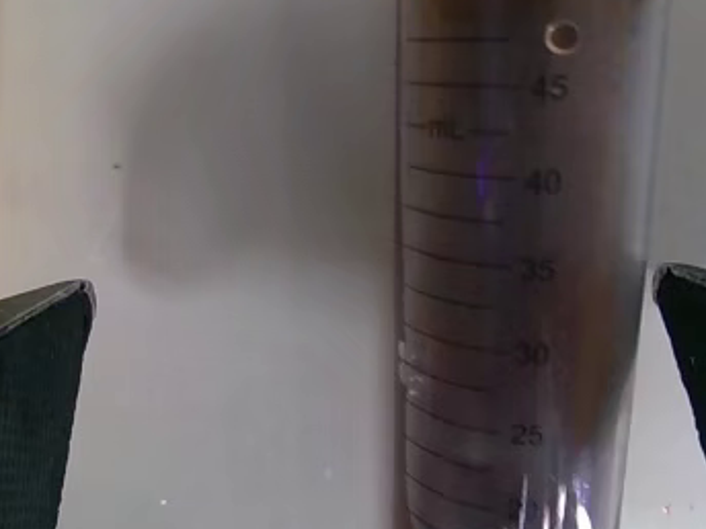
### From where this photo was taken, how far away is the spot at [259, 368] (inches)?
~4.6 inches

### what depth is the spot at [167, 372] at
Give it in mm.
~117 millimetres

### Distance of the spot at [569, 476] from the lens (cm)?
~9.2 centimetres

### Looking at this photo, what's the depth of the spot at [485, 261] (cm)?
~8.5 centimetres

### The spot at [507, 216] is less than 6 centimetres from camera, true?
no

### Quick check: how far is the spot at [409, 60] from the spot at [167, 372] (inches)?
~2.3 inches

